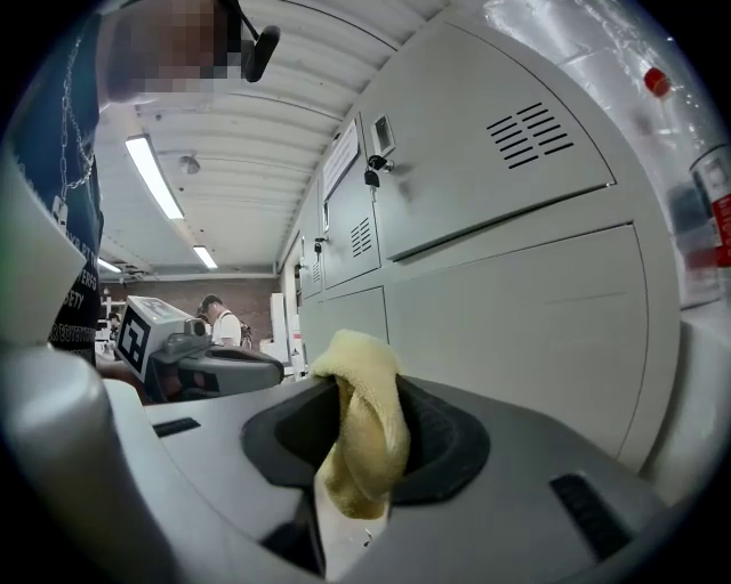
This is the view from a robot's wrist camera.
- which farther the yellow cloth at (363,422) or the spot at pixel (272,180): the spot at pixel (272,180)
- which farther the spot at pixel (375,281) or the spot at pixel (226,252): the spot at pixel (226,252)
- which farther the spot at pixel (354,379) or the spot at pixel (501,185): the spot at pixel (501,185)
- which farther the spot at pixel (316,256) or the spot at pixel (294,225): the spot at pixel (294,225)
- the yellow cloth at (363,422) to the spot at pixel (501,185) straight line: 214 mm
